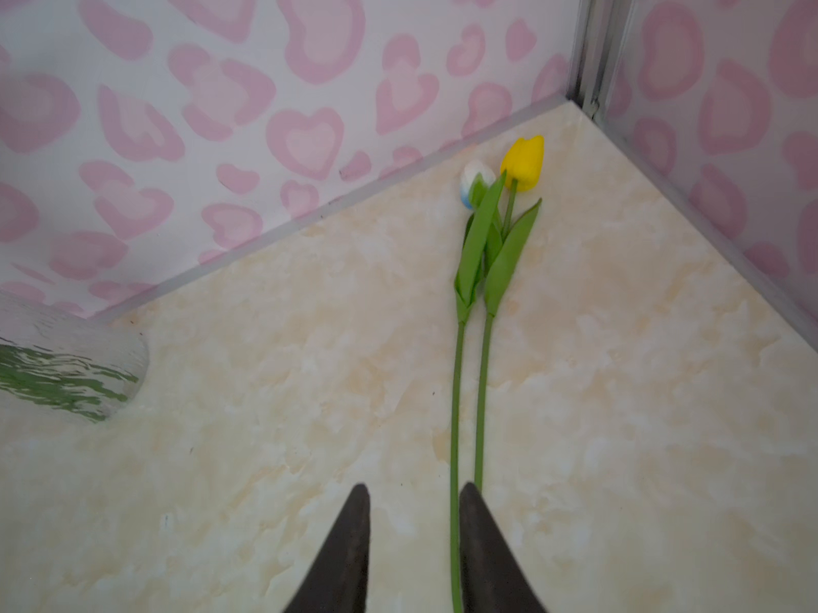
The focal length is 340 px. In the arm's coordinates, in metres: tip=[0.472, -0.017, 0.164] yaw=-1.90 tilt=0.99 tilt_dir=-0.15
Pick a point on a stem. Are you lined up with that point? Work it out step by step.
Stem: at (456, 379)
Spot straight below the gripper: (467, 507)
Error right in the image ≈ 0.000 m
Error up in the image ≈ 0.078 m
Image right, in the arm's axes = (cos(yaw), sin(yaw)) = (cos(-1.90), sin(-1.90)) = (-0.323, -0.946)
Image up, in the arm's axes = (-sin(yaw), cos(yaw)) = (0.946, -0.323)
Move = error right * image right + error up * image up = 0.000 * (-0.323, -0.946) + 0.078 * (0.946, -0.323) = (0.074, -0.025) m
Goal = tip + move = (0.472, -0.017) + (0.074, -0.025) = (0.546, -0.042) m
Distance to move = sqrt(0.074^2 + (-0.025)^2) = 0.078 m
Lined up (within 0.02 m)? 0.078 >= 0.02, so no
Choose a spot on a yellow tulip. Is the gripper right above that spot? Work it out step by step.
Yellow tulip: at (521, 164)
Spot straight below the gripper: (467, 507)
Error right in the image ≈ 0.071 m
Error up in the image ≈ 0.242 m
Image right, in the arm's axes = (cos(yaw), sin(yaw)) = (cos(-1.90), sin(-1.90)) = (-0.323, -0.946)
Image up, in the arm's axes = (-sin(yaw), cos(yaw)) = (0.946, -0.323)
Move = error right * image right + error up * image up = 0.071 * (-0.323, -0.946) + 0.242 * (0.946, -0.323) = (0.206, -0.145) m
Goal = tip + move = (0.472, -0.017) + (0.206, -0.145) = (0.678, -0.162) m
Distance to move = sqrt(0.206^2 + (-0.145)^2) = 0.252 m
Lined up (within 0.02 m)? 0.252 >= 0.02, so no
